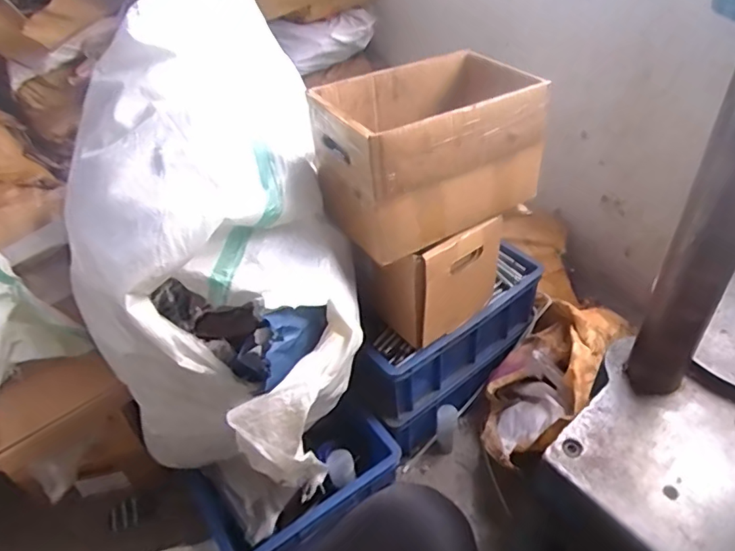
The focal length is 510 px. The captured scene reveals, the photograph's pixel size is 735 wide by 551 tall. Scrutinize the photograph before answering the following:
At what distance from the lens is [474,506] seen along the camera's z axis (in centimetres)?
94.1

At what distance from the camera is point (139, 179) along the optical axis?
680 mm

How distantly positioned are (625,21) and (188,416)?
3.395 feet

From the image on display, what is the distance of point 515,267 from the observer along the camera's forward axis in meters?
0.97

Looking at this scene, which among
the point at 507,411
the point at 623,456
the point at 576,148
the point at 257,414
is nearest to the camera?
the point at 623,456

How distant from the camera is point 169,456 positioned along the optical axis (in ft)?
2.80

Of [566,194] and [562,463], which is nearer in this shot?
[562,463]

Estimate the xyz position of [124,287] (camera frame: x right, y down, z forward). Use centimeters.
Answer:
(-27.5, 1.2, 64.2)

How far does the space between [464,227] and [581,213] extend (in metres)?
0.63

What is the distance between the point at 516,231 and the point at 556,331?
0.999 feet

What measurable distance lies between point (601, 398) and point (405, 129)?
1.297 ft

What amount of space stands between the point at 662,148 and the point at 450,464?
2.533ft

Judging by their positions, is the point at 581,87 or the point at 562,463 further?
the point at 581,87

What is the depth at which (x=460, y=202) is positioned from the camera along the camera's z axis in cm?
71.7

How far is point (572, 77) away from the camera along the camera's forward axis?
3.392 feet

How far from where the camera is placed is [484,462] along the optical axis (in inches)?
39.22

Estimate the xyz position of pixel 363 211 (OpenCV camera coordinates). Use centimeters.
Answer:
(-0.2, -8.7, 67.9)

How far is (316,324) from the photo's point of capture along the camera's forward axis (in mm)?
683

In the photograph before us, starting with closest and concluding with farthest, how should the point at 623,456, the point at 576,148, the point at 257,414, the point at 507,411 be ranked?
the point at 623,456 < the point at 257,414 < the point at 507,411 < the point at 576,148

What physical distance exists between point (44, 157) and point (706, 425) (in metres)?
1.77

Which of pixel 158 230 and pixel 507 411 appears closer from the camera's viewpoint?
pixel 158 230

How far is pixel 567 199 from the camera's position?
124.8 centimetres

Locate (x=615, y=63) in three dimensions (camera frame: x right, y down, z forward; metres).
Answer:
(0.510, -0.436, 0.959)
